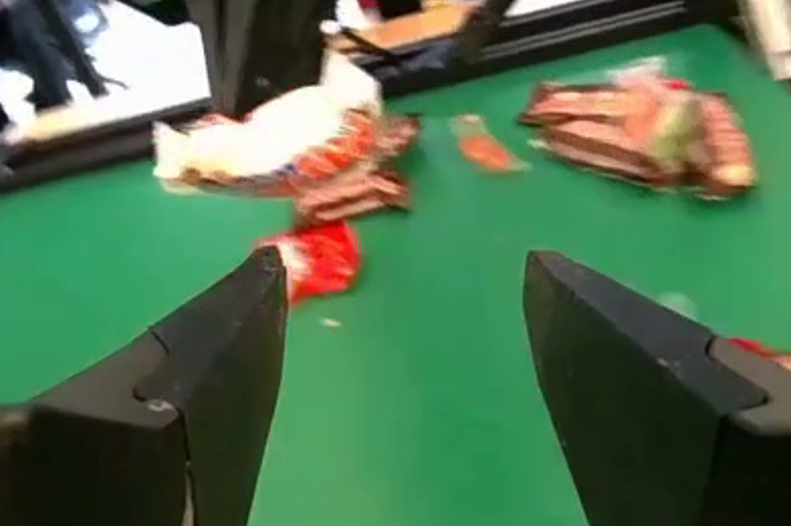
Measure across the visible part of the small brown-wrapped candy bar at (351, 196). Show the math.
Physical size ≈ 8.5 cm
Endpoints: (294, 207), (407, 187)
Size in pixels = √((407 − 294)² + (207 − 187)²) = 115 px
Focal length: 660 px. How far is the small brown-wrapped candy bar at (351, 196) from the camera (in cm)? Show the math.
Depth = focal length × physical size ÷ size in pixels = 660 × 8.5 ÷ 115 = 48.8 cm
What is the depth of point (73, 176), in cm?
65.2
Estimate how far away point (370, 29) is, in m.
0.725
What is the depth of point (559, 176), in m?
0.458
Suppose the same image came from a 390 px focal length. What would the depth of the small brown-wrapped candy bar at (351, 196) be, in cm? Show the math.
Depth = focal length × physical size ÷ size in pixels = 390 × 8.5 ÷ 115 = 28.8 cm
